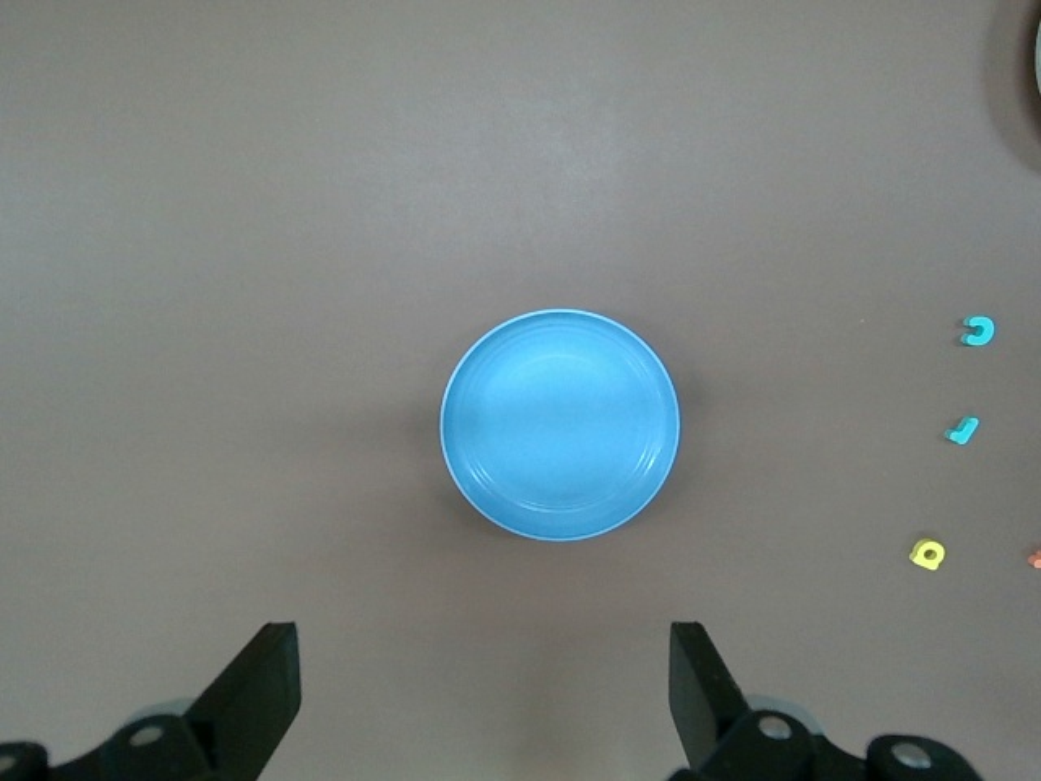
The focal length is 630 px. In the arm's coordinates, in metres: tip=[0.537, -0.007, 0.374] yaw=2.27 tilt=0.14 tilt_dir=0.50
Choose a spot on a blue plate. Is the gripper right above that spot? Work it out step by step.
Blue plate: pixel (558, 407)
Going straight down, the gripper lands at: (525, 370)
Offset right in the image ~ 0.027 m
Offset up in the image ~ -0.032 m
Image right, in the arm's axes = (cos(yaw), sin(yaw)) = (cos(2.27), sin(2.27)) = (-0.644, 0.765)
Image up, in the arm's axes = (-sin(yaw), cos(yaw)) = (-0.765, -0.644)
Move = offset right * image right + offset up * image up = 0.027 * (-0.644, 0.765) + (-0.032) * (-0.765, -0.644) = (0.007, 0.041) m
New position = tip + move = (0.537, -0.007) + (0.007, 0.041) = (0.544, 0.034) m
Length of the move = sqrt(0.007**2 + 0.041**2) = 0.042 m
Lined up (within 0.02 m)? 0.042 >= 0.02, so no
